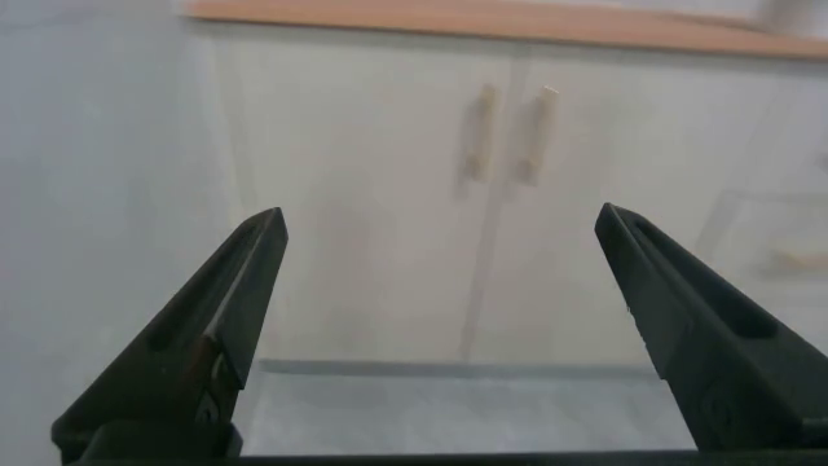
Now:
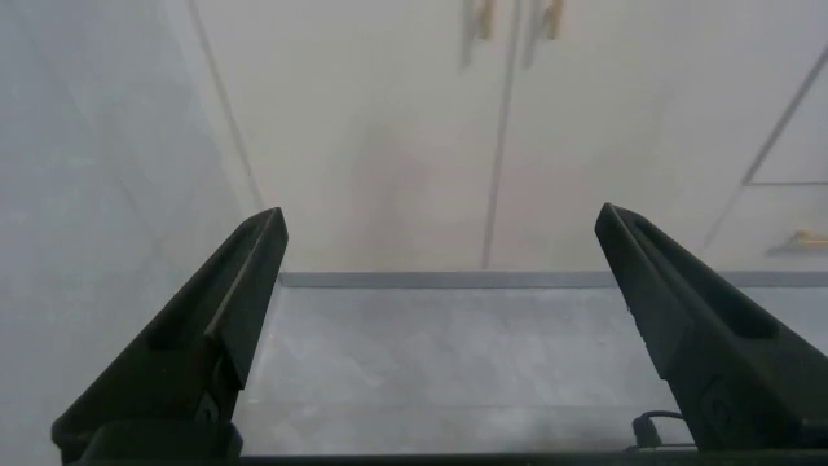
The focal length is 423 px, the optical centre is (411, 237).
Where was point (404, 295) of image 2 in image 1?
[386, 383]
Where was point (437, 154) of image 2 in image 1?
[430, 264]
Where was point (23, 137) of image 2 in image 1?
[118, 268]
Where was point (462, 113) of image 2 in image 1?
[453, 233]
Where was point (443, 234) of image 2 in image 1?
[428, 330]
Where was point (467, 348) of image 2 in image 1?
[446, 436]
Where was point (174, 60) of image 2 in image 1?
[215, 182]
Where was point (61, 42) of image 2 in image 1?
[150, 185]
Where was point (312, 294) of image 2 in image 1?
[298, 381]
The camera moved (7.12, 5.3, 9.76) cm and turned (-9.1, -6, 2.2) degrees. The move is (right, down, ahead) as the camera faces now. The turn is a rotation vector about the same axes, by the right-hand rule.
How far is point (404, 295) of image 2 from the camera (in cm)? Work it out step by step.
In image 1: (386, 383)
Lens distortion: small
Without the rotation = (386, 383) rotated by (9.1, 6, -2.2) degrees = (435, 311)
Shift in x = 435 − 404 = 31 px
Pixels from centre = 435 − 411 = 24 px
Depth = (focal length × move right − pixels from centre × move ahead) ÷ shift = (423 × 7.12 − 24 × 9.76) ÷ 31 = (3011.76 − 234.24) ÷ 31 = 2777.52 ÷ 31 = 89.6 cm
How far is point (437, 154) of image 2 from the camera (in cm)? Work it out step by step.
In image 1: (430, 264)
Lens distortion: small
Without the rotation = (430, 264) rotated by (9.1, 6, -2.2) degrees = (475, 195)
Shift in y = 195 − 154 = 41 px
Pixels from centre = 195 − 237 = -42 px
Depth = (focal length × move down − pixels from centre × move ahead) ÷ shift = (423 × 5.3 − (-42) × 9.76) ÷ 41 = (2241.9 − (-409.92)) ÷ 41 = 2651.82 ÷ 41 = 64.7 cm
